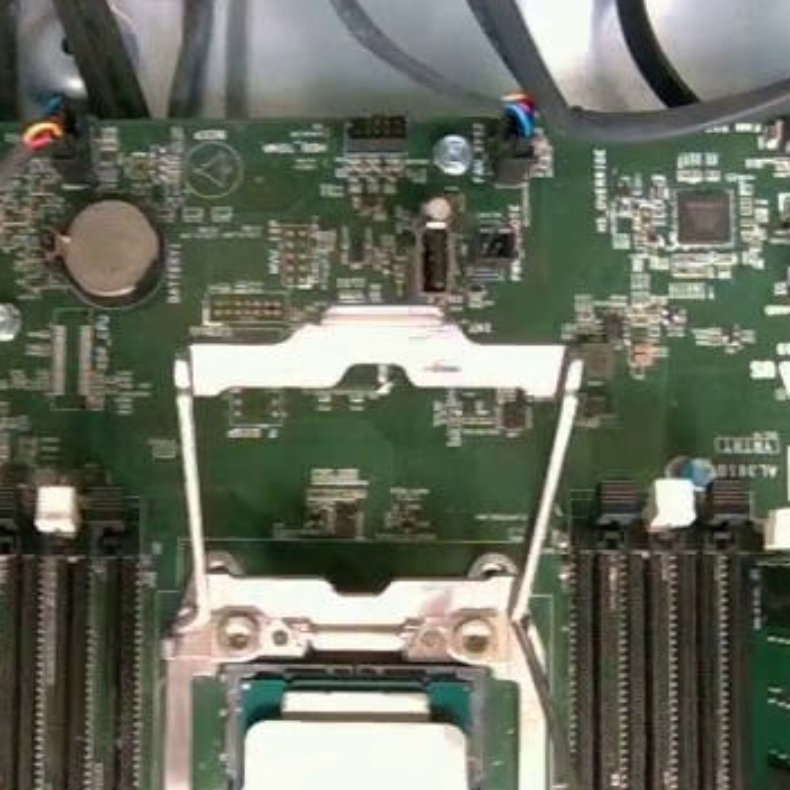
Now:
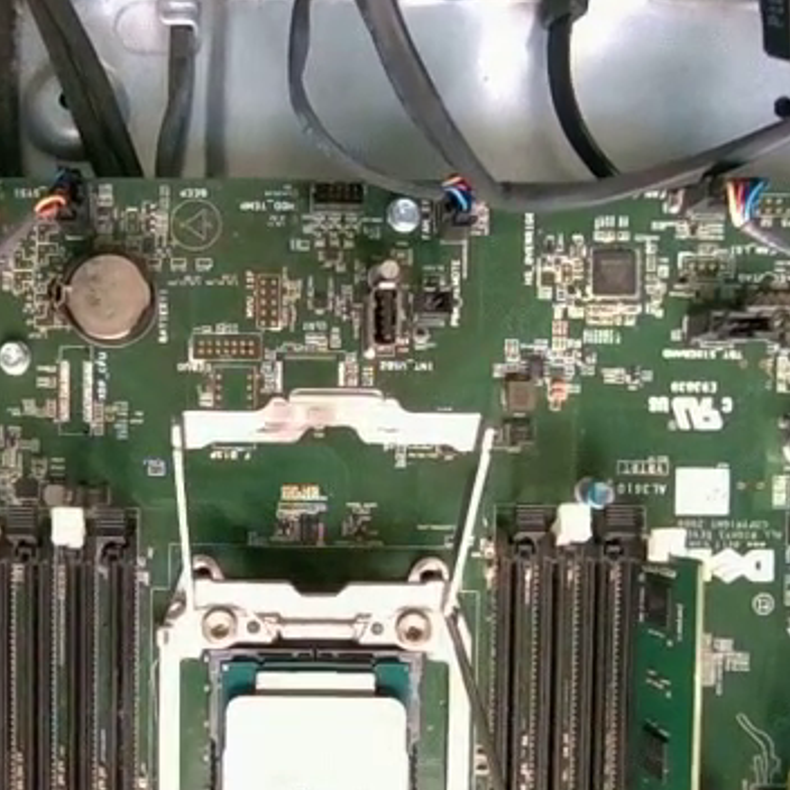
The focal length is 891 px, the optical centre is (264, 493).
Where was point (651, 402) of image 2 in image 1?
[754, 368]
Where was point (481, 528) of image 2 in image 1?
[555, 515]
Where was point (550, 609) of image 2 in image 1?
[642, 615]
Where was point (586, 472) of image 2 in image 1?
[678, 451]
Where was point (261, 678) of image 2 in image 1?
[289, 700]
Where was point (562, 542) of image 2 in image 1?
[657, 527]
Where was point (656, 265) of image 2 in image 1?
[753, 209]
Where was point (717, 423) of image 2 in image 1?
out of view
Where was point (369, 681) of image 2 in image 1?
[420, 703]
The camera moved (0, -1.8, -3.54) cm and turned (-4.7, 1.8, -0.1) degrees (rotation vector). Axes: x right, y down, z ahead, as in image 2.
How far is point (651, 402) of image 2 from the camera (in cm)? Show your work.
In image 1: (754, 368)
Lens distortion: small
Without the rotation = (754, 368) rotated by (4.7, -1.8, 0.1) degrees = (725, 296)
Parallax in y = 296 - 402 = -106 px
Pixels from centre = 296 - 493 = -197 px
Depth = (focal length · move down - pixels from centre · move ahead) / parallax = (891 · (-1.8) - (-197) · (-3.54)) / (-106) = (-1603.8 - 697.38) / (-106) = -2301.18 / (-106) = 21.7 cm
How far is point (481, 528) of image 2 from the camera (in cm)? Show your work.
In image 1: (555, 515)
Lens distortion: small
Without the rotation = (555, 515) rotated by (4.7, -1.8, 0.1) degrees = (525, 442)
Parallax in y = 442 - 528 = -86 px
Pixels from centre = 442 - 493 = -51 px
Depth = (focal length · move down - pixels from centre · move ahead) / parallax = (891 · (-1.8) - (-51) · (-3.54)) / (-86) = (-1603.8 - 180.54) / (-86) = -1784.34 / (-86) = 20.7 cm
